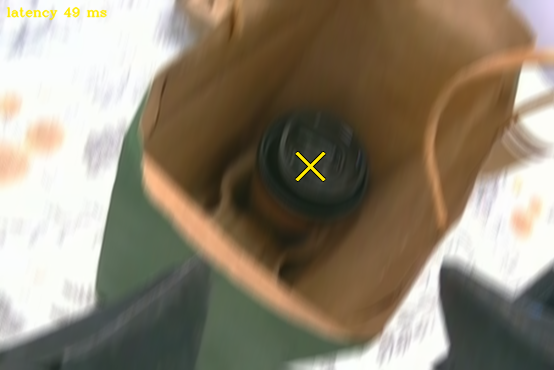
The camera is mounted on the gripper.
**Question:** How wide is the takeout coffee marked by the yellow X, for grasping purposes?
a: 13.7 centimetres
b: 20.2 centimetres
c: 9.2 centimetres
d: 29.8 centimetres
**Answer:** c

